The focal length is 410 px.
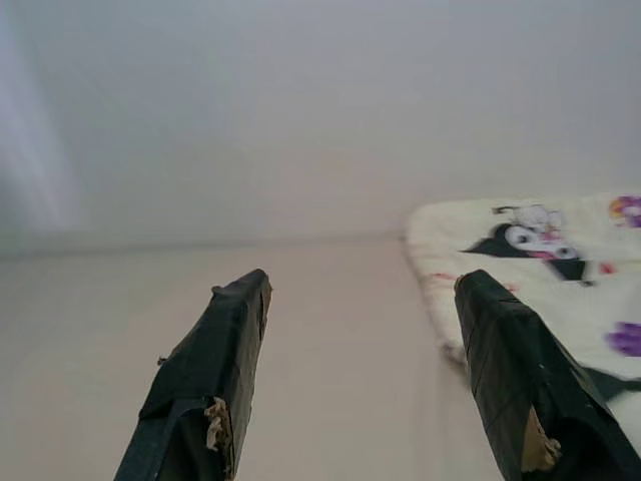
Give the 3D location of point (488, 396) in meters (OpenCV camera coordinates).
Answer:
(0.035, 0.033, 0.084)

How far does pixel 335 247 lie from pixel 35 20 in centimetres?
77.3

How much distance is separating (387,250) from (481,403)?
2.604 ft

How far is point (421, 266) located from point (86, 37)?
2.667 ft

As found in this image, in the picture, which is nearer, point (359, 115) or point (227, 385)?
point (227, 385)

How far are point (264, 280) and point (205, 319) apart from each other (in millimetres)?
27

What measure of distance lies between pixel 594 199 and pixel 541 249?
0.696 ft

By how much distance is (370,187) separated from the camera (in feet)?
2.93

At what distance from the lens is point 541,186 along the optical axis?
34.10 inches

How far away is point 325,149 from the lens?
867mm

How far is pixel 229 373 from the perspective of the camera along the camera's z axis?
67mm

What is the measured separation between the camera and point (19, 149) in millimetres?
961

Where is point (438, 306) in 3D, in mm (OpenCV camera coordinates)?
(188, 110, 640)

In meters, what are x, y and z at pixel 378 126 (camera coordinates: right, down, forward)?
(0.122, -0.227, 0.840)

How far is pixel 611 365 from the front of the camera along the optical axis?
0.48m

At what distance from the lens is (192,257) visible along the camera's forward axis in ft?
3.11

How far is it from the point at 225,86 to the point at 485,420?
0.85 m

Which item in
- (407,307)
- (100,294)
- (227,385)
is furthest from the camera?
(100,294)

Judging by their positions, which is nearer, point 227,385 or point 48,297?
point 227,385

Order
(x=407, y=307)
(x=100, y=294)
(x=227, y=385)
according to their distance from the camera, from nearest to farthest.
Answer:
(x=227, y=385), (x=407, y=307), (x=100, y=294)

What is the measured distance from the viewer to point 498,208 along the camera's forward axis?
817mm

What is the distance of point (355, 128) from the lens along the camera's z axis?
0.84m
